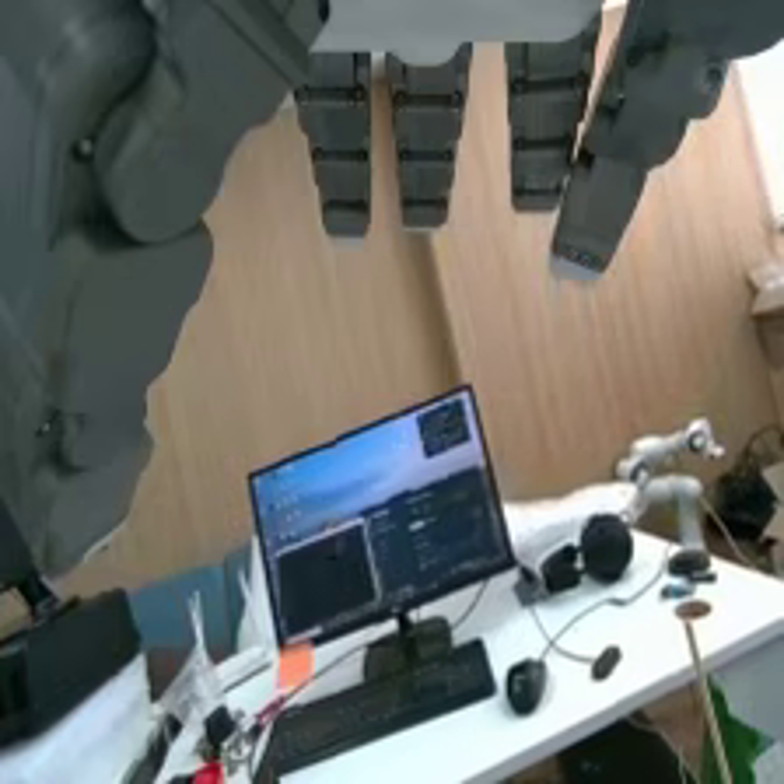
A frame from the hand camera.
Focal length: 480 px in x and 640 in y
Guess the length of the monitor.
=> About 53.1 centimeters
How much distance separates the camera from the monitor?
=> About 107.7 centimeters
